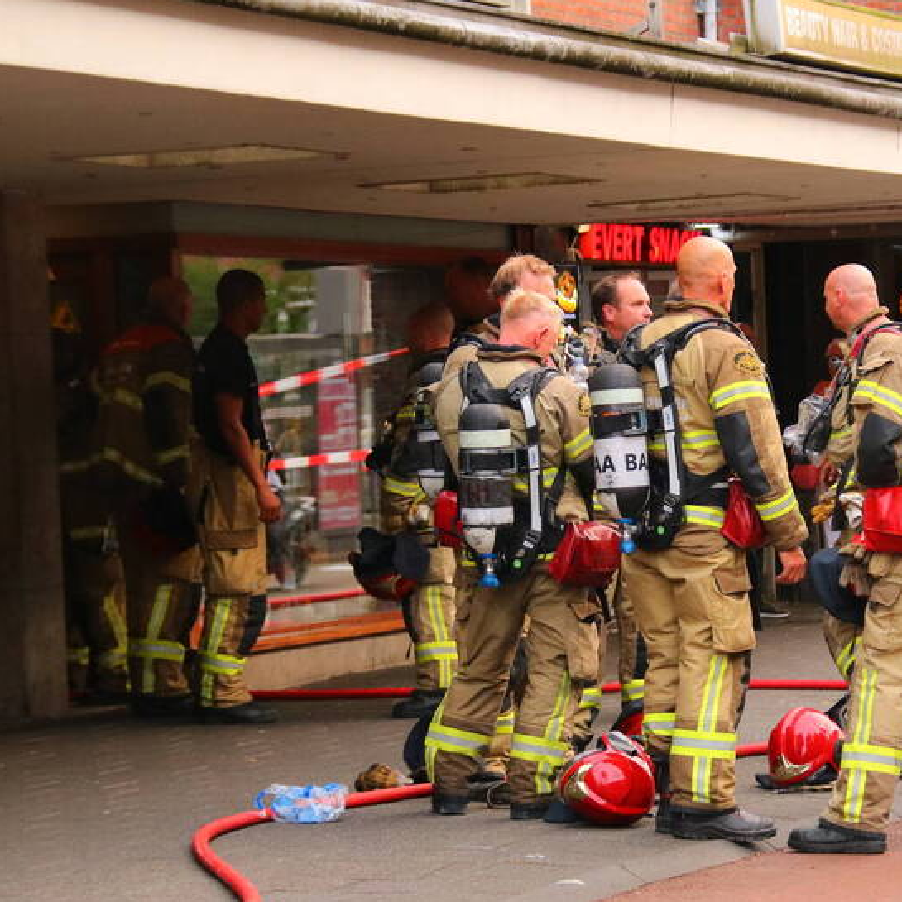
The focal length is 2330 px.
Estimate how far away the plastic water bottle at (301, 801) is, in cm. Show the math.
Edges: (254, 805), (346, 802)
True span ~ 34.8 cm
Span in the image = sqrt((346 - 254)**2 + (805 - 802)**2) = 92 px
Distance from the camera = focal length * true span / span in the image = 2330 * 34.8 / 92 = 881.3 cm
